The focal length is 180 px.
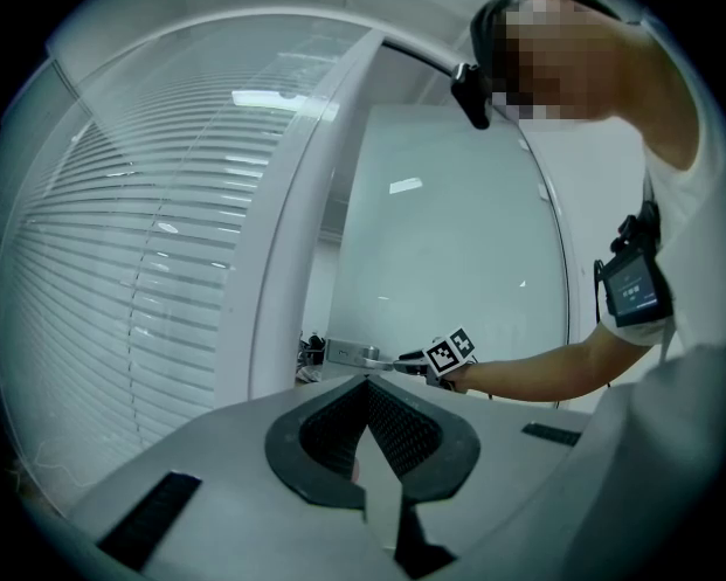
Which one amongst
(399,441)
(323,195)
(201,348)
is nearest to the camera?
(399,441)

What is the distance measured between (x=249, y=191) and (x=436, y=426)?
0.864ft

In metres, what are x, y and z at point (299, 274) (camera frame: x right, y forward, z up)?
(-0.068, 0.183, 0.018)

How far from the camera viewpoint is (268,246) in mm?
167

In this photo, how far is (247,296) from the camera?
0.16m

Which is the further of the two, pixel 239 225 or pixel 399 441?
pixel 239 225

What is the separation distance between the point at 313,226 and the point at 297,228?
23 millimetres

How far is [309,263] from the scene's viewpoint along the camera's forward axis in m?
0.20

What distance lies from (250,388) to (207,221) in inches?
7.58

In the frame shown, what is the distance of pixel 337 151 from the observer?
8.87 inches

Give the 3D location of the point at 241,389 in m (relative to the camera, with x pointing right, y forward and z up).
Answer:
(-0.124, 0.145, -0.102)

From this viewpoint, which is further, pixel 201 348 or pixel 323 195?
pixel 323 195

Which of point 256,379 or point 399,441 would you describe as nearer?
point 399,441

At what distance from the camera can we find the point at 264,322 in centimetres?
16.0

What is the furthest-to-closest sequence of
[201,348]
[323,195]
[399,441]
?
[323,195] > [201,348] > [399,441]

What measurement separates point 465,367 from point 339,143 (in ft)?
1.50

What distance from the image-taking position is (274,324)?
16.3 cm

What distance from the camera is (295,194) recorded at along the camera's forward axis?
18.1 centimetres

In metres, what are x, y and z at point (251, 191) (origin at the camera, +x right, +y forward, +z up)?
(-0.131, 0.173, 0.118)

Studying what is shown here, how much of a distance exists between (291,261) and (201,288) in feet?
0.35

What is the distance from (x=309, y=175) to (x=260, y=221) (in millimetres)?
83

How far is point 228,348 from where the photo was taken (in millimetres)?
148

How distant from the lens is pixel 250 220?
0.552 feet
